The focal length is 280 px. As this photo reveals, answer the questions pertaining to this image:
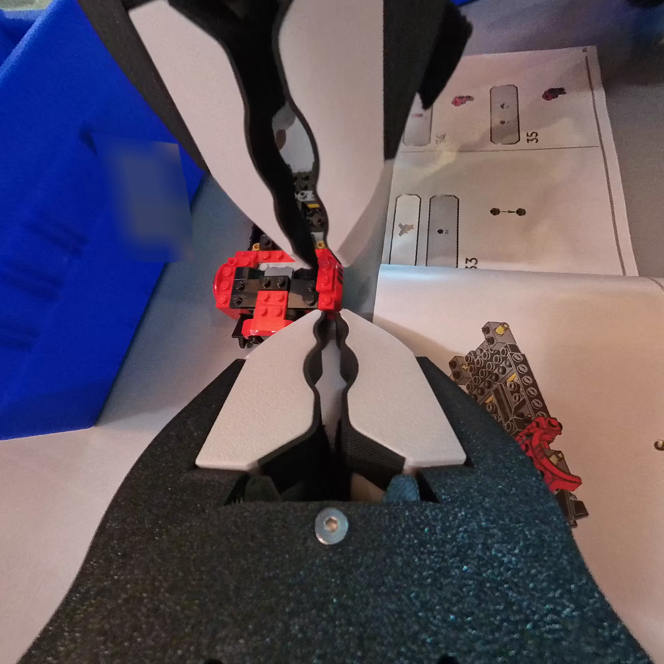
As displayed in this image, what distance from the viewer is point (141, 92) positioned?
0.086m

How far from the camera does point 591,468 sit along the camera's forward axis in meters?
0.112

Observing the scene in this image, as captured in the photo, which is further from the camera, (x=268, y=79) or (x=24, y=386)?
(x=24, y=386)

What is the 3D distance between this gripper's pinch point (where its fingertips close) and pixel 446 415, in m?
0.082

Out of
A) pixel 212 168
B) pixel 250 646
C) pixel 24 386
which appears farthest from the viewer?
pixel 24 386

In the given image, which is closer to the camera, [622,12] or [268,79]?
[268,79]

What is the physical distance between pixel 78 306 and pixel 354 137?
15.0cm

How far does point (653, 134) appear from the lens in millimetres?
164

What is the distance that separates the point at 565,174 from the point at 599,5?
6.46 inches

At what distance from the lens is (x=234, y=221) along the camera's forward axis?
19.6cm

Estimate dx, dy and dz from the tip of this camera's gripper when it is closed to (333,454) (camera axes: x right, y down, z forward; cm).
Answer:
(0.1, 6.9, -0.7)

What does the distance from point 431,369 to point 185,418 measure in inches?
2.92

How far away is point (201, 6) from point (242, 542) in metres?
0.121

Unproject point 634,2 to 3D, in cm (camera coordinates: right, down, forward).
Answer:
(21.5, -23.5, 19.9)

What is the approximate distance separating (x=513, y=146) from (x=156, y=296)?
0.820 feet

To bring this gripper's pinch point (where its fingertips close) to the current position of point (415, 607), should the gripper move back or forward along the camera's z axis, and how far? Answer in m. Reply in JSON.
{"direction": "back", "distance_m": 0.104}

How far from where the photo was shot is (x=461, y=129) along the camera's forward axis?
0.187 m

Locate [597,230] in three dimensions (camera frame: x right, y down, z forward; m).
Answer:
(0.143, -0.055, 0.150)

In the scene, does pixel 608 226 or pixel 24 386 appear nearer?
pixel 24 386

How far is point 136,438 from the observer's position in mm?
156

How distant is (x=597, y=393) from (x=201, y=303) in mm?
209

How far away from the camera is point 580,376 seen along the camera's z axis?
0.118 m

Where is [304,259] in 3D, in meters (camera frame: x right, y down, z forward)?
(-0.012, -0.033, 0.128)

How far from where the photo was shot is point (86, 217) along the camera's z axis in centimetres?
13.2

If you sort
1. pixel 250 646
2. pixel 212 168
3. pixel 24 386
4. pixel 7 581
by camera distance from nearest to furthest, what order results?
pixel 250 646 → pixel 212 168 → pixel 24 386 → pixel 7 581

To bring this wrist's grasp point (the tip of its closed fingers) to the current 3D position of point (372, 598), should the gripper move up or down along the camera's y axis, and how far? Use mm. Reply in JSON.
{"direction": "down", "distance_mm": 48}

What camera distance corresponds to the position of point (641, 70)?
180 millimetres
